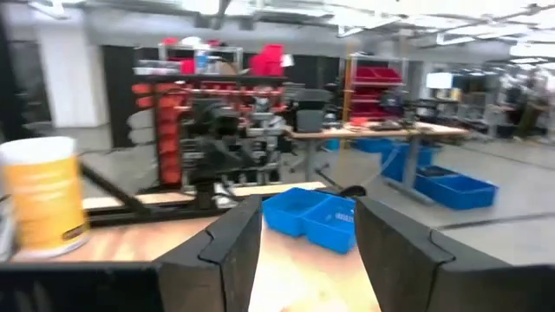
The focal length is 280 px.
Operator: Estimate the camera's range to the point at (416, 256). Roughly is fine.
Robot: around 0.06 m
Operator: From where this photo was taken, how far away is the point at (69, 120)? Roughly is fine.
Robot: around 4.49 m
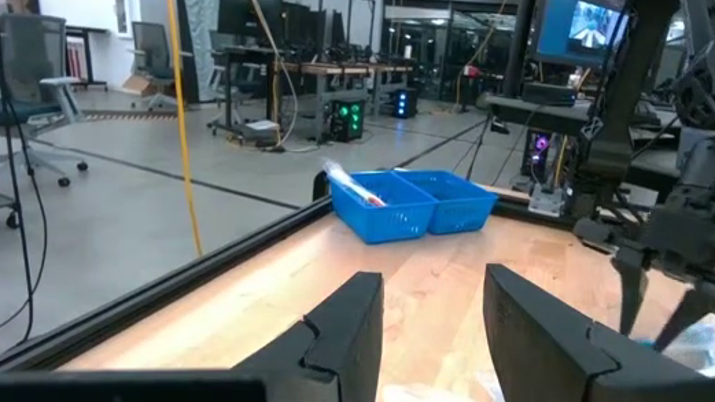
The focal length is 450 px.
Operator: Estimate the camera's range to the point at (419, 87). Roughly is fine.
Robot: around 5.10 m
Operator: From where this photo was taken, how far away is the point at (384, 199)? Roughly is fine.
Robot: around 0.69 m
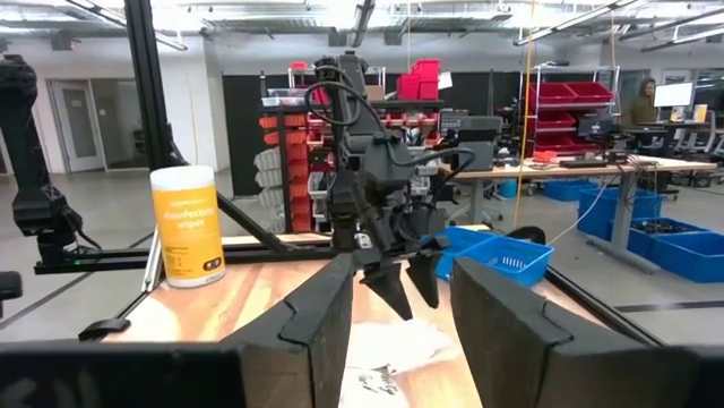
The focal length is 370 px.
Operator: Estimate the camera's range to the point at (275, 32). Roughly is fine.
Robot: around 4.97 m
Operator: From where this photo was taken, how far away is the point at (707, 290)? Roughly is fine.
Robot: around 2.27 m
